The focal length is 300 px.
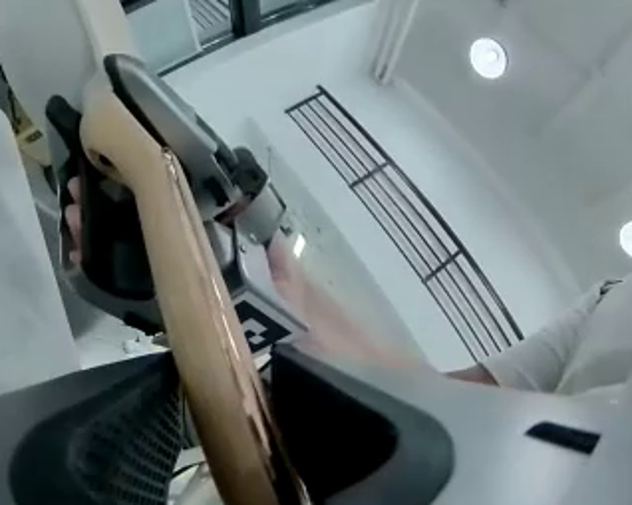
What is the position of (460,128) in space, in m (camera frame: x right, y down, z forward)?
(2.075, -1.642, 3.985)

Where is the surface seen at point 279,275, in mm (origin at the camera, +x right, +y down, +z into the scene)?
(-26, 17, 217)

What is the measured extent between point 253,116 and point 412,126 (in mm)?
2239

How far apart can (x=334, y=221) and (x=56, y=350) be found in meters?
3.415

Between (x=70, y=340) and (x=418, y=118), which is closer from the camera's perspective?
(x=70, y=340)

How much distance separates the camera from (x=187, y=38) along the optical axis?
7.843 feet

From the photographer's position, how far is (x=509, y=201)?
4069 mm

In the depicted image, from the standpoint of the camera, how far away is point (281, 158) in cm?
371.2

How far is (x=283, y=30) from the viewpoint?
112.20 inches

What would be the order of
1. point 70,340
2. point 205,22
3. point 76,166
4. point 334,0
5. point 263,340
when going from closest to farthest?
point 76,166, point 263,340, point 70,340, point 205,22, point 334,0

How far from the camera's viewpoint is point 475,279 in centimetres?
381.5

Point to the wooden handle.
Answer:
[201,342]

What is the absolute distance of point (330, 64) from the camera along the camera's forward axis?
371.0 cm

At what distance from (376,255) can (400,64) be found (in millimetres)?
2832

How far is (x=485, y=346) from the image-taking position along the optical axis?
3.702 meters

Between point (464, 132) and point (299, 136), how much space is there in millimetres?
2303

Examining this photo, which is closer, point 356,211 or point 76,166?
point 76,166

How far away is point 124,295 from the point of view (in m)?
0.133
